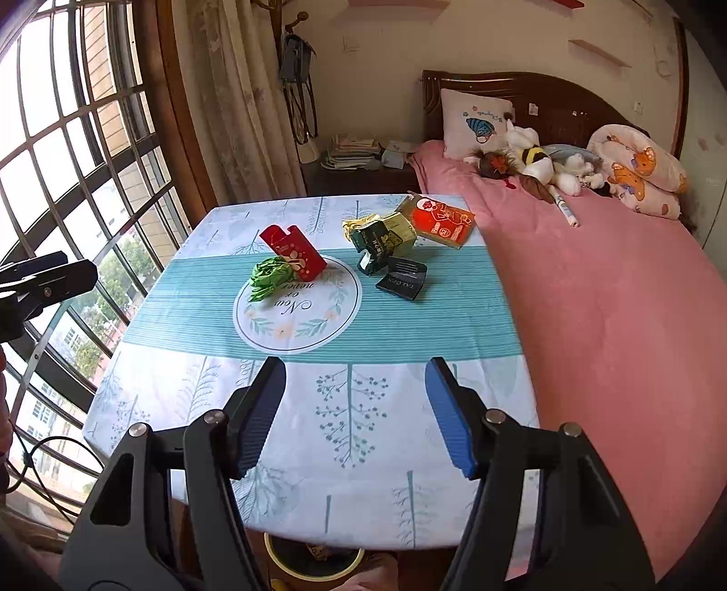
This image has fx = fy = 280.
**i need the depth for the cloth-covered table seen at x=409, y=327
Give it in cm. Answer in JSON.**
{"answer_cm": 37.8}

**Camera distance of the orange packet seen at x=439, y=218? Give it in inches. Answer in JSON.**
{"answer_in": 20.8}

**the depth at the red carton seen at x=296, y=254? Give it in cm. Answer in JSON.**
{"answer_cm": 42.4}

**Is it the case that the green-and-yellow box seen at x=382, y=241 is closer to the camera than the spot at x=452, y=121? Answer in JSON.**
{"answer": true}

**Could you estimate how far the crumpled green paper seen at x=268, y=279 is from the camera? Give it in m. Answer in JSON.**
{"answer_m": 0.427}

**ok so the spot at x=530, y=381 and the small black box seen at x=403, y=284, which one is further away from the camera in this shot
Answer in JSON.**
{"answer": "small black box seen at x=403, y=284"}

